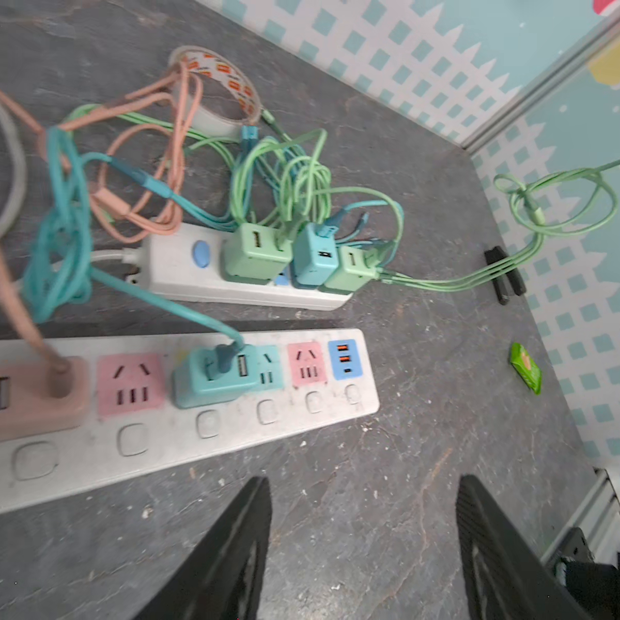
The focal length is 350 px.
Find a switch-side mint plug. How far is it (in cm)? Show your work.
Pixel: (252, 251)
Endpoints: (221, 249), (292, 256)
Size in pixels = √((292 - 221)² + (256 - 249)²) = 71 px
Actual size ≈ 5.2 cm
Distance from the camera = focal length × actual size / size in pixels = 350 × 5.2 / 71 = 25.6 cm
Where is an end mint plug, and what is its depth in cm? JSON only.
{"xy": [351, 269], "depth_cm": 30.4}
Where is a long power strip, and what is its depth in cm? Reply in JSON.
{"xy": [115, 466], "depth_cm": 18.8}
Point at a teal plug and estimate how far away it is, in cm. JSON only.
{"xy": [214, 375], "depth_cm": 18.7}
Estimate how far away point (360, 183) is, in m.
0.489
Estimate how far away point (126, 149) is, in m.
0.288
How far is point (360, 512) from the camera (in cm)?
30.4
